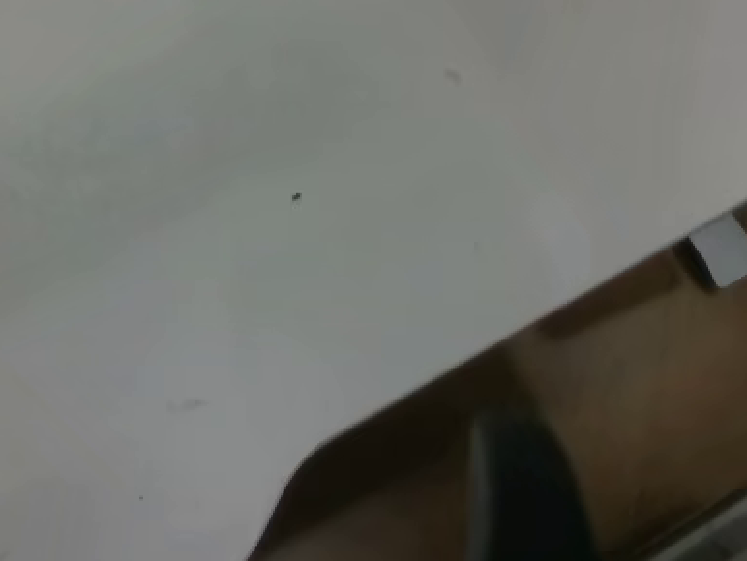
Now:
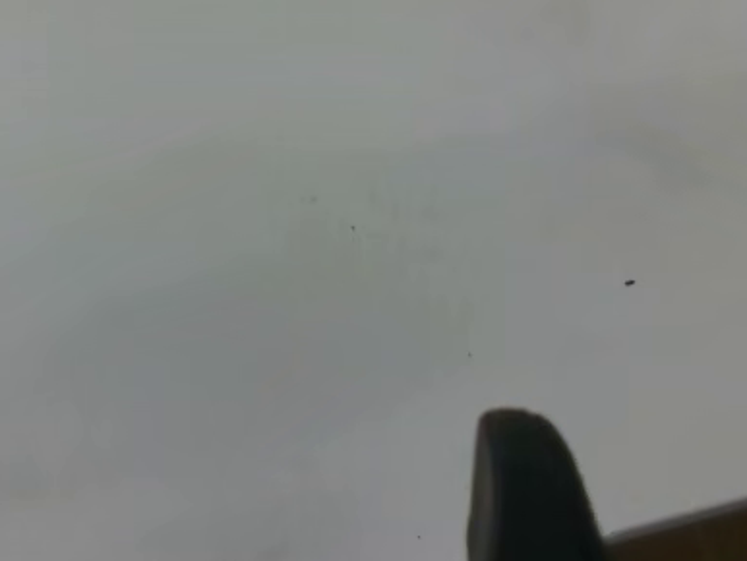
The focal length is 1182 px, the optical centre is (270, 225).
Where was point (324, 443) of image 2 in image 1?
[32, 433]
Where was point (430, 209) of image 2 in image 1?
[92, 163]
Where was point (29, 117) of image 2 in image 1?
out of view
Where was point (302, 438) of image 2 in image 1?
[9, 432]
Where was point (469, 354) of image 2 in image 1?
[159, 307]
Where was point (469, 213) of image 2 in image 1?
[132, 159]
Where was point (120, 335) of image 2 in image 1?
out of view
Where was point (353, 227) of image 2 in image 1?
[16, 198]
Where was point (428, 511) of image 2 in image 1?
[148, 473]
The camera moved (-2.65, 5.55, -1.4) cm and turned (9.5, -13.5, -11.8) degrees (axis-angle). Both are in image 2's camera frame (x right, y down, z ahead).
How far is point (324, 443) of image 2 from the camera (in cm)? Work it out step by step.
Same point in image 1: (32, 433)
Lens distortion: small
With the camera's turn undone = (32, 433) rotated by (-9.5, 13.5, 11.8) degrees = (250, 609)
Parallax in y = 609 - 443 = 166 px
Pixels from centre = 609 - 225 = 384 px
Depth = (focal length * move down - pixels from centre * move ahead) / parallax = (1182 * 5.55 - 384 * (-1.4)) / 166 = (6560.1 - (-537.6)) / 166 = 7097.7 / 166 = 42.8 cm
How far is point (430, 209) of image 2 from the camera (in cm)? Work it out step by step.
Same point in image 1: (92, 163)
Lens distortion: small
With the camera's turn undone = (92, 163) rotated by (-9.5, 13.5, 11.8) degrees = (367, 353)
Parallax in y = 353 - 209 = 144 px
Pixels from centre = 353 - 225 = 128 px
Depth = (focal length * move down - pixels from centre * move ahead) / parallax = (1182 * 5.55 - 128 * (-1.4)) / 144 = (6560.1 - (-179.2)) / 144 = 6739.3 / 144 = 46.8 cm
